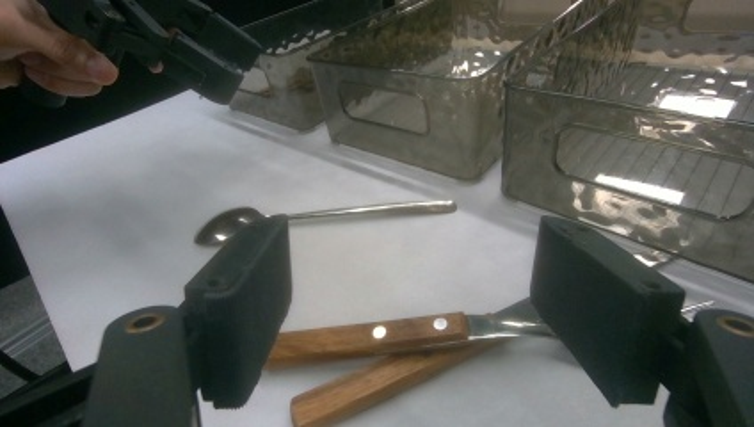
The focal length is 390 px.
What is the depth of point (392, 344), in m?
0.165
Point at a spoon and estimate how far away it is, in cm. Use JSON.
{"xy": [223, 226], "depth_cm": 27.8}
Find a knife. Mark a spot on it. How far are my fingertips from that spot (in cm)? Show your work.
Where the fingertips would meet: pixel (407, 236), depth ≈ 11.2 cm
Knife: pixel (449, 330), depth ≈ 16.2 cm
Ahead = object depth - fingertip depth = 16.2 - 11.2 = 5.0 cm
Right of the fingertips ≈ 2.2 cm
Down from the fingertips ≈ 4.2 cm
Straight-line distance = sqrt(ahead^2 + right^2 + down^2) = sqrt(5.0^2 + 2.2^2 + 4.2^2) = 6.9 cm
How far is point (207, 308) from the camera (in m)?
0.066
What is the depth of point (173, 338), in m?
0.061
